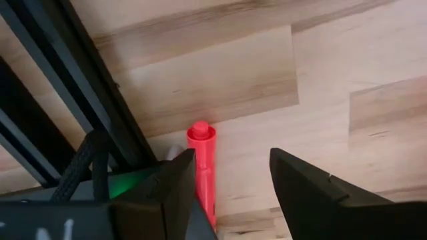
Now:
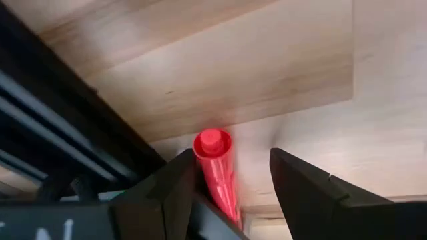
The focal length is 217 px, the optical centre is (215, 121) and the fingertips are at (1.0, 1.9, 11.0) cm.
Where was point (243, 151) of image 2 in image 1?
[222, 148]
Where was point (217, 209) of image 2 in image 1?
[200, 205]
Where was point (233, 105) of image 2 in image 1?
[217, 104]
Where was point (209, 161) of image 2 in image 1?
[199, 143]
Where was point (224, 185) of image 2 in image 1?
[207, 174]
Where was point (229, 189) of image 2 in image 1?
[211, 183]
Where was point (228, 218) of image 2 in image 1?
[208, 218]
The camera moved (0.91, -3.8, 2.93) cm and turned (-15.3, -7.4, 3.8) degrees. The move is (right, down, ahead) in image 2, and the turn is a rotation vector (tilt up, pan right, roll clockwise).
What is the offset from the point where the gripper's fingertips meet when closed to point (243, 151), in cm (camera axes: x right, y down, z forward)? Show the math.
Match in image 1: (222, 148)
Lens distortion: small
Without the rotation = (222, 148) rotated by (15.3, 7.4, -3.8) degrees = (250, 88)
Shift in y = 88 − 151 = -63 px
Pixels from centre = 88 − 121 = -33 px
Depth = (focal length × move down − pixels from centre × move ahead) / shift = (217 × (-3.8) − (-33) × 2.93) / (-63) = (-824.6 − (-96.69)) / (-63) = -727.91 / (-63) = 11.6 cm
Right of the camera = (x − centre x) × depth / focal length = (243 − 215) × 11.6 / 217 = 1.5 cm
Down from the camera = (y − centre y) × depth / focal length = (151 − 121) × 11.6 / 217 = 1.6 cm
Offset = (right, down, depth) − fingertips = (1.5, 1.6, 11.6) − (1.0, 1.9, 11.0) = (0.5, -0.3, 0.6) cm
If I closed now, would that point be between the fingertips? maybe
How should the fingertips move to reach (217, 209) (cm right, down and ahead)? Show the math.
Match in image 1: (200, 205)
Lens distortion: small
Without the rotation = (200, 205) rotated by (15.3, 7.4, -3.8) degrees = (232, 143)
Shift in y = 143 − 209 = -66 px
Pixels from centre = 143 − 121 = 22 px
Depth = (focal length × move down − pixels from centre × move ahead) / shift = (217 × (-3.8) − 22 × 2.93) / (-66) = (-824.6 − 64.46) / (-66) = -889.06 / (-66) = 13.5 cm
Right of the camera = (x − centre x) × depth / focal length = (217 − 215) × 13.5 / 217 = 0.1 cm
Down from the camera = (y − centre y) × depth / focal length = (209 − 121) × 13.5 / 217 = 5.5 cm
Offset = (right, down, depth) − fingertips = (0.1, 5.5, 13.5) − (1.0, 1.9, 11.0) = (-0.9, 3.6, 2.5) cm
If I closed now, would that point be between the fingertips? no
